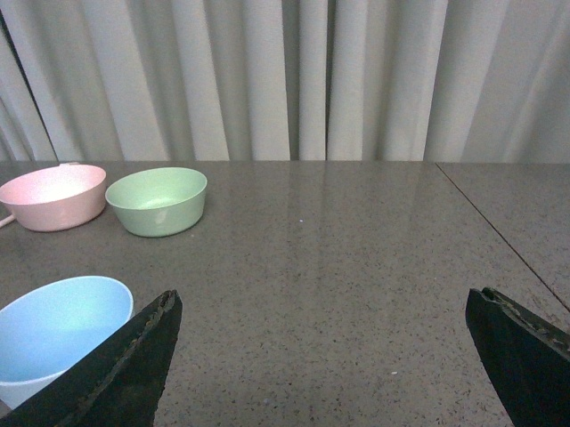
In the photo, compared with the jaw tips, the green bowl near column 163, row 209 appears higher.
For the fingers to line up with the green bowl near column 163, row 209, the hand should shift 5.6 inches left.
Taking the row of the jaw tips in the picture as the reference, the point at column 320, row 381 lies below it.
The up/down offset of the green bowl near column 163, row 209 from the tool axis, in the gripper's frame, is 4.6 inches down.
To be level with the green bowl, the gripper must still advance 10.3 inches.
